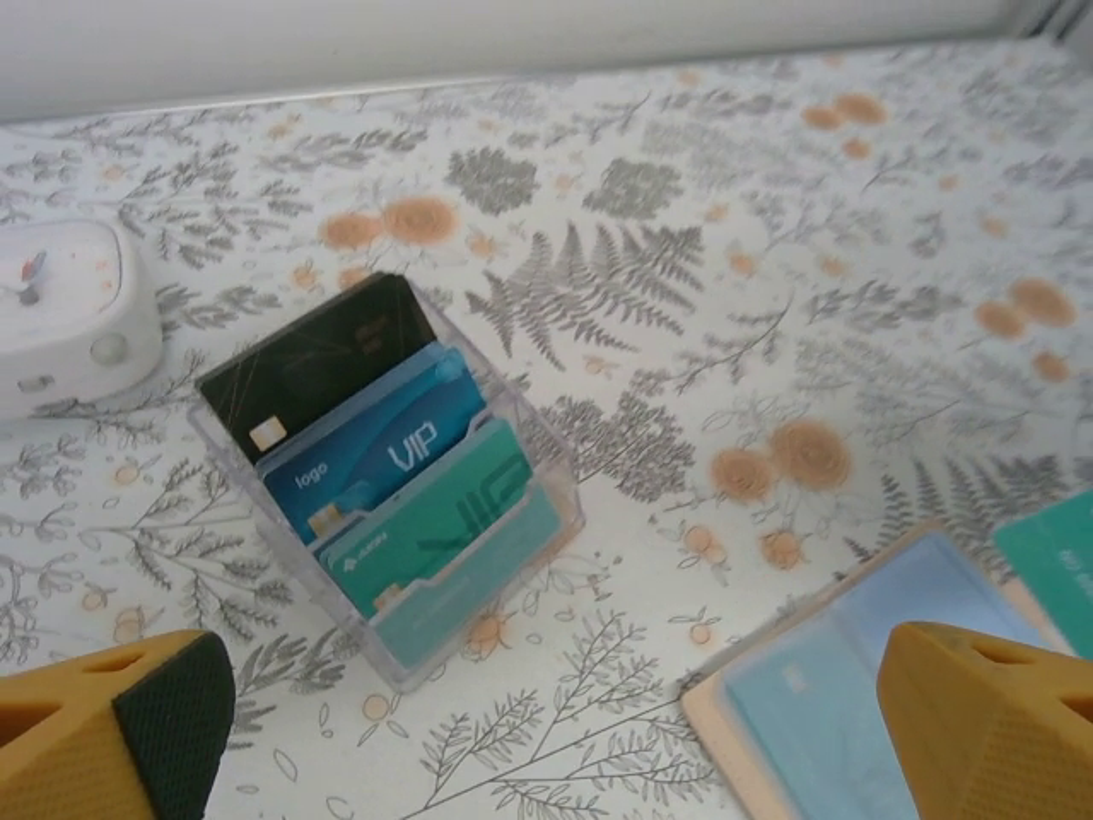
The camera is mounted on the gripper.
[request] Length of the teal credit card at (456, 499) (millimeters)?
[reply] roughly 86 millimeters
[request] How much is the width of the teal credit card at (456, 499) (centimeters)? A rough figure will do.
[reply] roughly 3 centimeters
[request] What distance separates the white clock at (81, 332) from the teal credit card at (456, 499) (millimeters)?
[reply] roughly 170 millimeters
